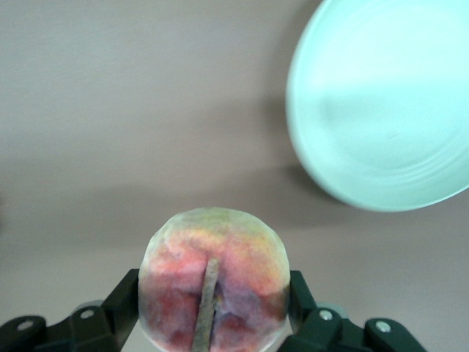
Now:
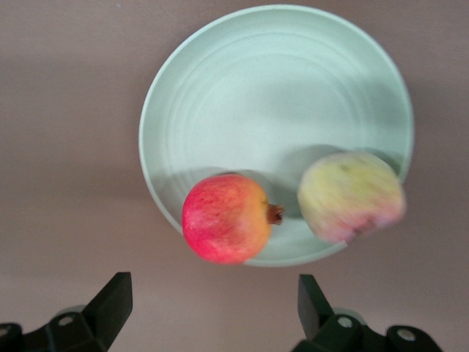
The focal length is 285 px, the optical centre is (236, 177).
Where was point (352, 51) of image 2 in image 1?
out of view
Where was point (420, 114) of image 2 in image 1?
out of view
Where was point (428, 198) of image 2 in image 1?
out of view
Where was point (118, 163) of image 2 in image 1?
[258, 131]
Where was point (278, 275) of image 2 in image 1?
[416, 220]
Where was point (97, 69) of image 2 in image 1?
[239, 38]
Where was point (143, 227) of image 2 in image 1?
[283, 196]
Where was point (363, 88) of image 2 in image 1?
out of view
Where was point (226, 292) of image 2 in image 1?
[366, 250]
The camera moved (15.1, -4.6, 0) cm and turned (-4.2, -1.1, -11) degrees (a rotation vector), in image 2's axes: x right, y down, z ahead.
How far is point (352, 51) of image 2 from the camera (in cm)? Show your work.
In image 1: out of view, so can't triangulate
Depth by eye: about 21.3 cm
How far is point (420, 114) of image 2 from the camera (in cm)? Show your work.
In image 1: out of view, so can't triangulate
Depth by eye: about 23.9 cm
